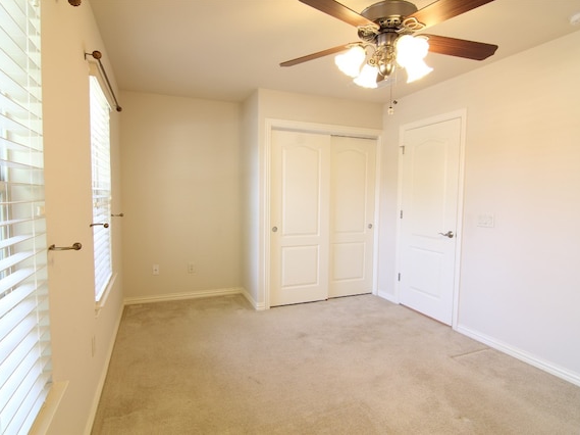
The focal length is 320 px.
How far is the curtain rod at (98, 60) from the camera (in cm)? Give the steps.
Edges: (86, 52), (122, 111)
Actual span ≈ 40.6 cm
Span in the image = √((122 - 86)² + (111 - 52)²) = 69 px
Depth = focal length × actual span / span in the image = 320 × 40.6 / 69 = 188.3 cm
